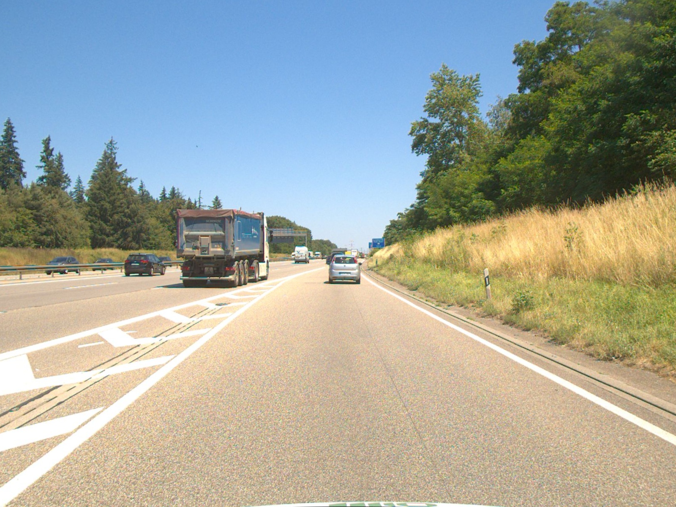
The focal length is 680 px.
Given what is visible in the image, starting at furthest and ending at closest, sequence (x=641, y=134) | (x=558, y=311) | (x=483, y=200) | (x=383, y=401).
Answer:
(x=483, y=200)
(x=641, y=134)
(x=558, y=311)
(x=383, y=401)

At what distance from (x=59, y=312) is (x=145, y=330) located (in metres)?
4.64

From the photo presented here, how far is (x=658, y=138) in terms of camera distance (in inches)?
991

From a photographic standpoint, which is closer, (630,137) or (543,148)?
(630,137)

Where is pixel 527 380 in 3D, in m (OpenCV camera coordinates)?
(2.25, 1.44, 8.06)

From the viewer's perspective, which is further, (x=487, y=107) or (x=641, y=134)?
(x=487, y=107)

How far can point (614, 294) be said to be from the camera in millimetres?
12768

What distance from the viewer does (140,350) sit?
1029 cm

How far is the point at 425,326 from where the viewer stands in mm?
13735

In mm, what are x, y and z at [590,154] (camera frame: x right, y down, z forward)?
(11264, -4185, 30255)

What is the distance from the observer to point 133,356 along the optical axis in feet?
32.3

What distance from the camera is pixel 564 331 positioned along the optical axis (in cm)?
1177

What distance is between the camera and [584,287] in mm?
14759

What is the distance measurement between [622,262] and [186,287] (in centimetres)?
1739

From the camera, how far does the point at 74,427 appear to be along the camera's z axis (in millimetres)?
5924

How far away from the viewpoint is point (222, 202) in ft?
94.1

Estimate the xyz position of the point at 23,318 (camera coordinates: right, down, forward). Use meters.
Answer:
(-6.76, 1.33, 14.79)

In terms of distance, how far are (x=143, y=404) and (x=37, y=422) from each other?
1016 millimetres

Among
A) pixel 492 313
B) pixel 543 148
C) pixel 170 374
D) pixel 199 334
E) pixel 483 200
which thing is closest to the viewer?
pixel 170 374

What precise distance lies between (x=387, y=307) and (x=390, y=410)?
11842 mm

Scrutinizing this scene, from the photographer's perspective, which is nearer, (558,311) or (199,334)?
(199,334)

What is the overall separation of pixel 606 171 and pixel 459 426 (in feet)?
85.2

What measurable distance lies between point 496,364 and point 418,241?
38992mm
